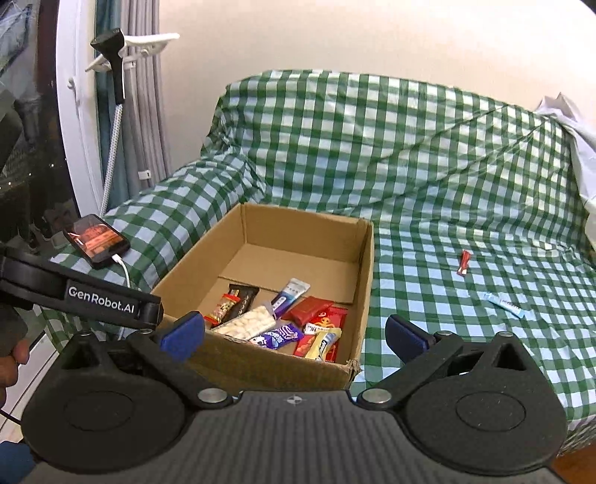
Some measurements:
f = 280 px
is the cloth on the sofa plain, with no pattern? No, it's checked.
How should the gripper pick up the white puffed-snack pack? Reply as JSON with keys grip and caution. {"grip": "light pinch across the pack", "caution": "don't squeeze hard, the contents could crush"}
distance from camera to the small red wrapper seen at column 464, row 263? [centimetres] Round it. 61
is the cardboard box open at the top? Yes, the box is open and you can see inside it.
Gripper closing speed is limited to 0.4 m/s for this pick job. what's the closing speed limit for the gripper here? 0.4 m/s
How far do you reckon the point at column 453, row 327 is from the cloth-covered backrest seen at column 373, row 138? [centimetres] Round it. 56
